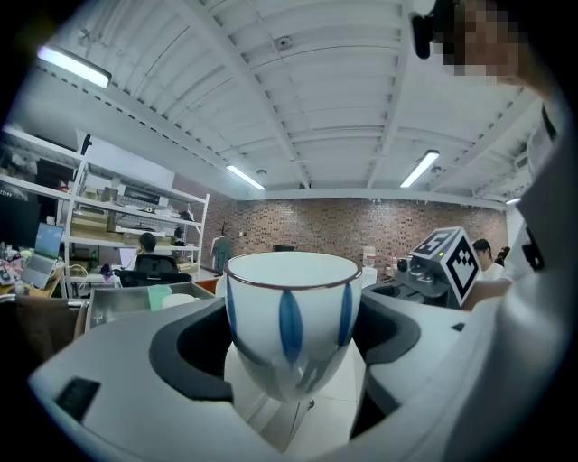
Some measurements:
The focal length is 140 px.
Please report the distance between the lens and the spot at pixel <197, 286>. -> Roughly 0.39 m from the viewpoint.
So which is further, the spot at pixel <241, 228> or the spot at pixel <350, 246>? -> The spot at pixel <241, 228> is deeper.
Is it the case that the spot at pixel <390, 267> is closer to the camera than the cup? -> Nope.
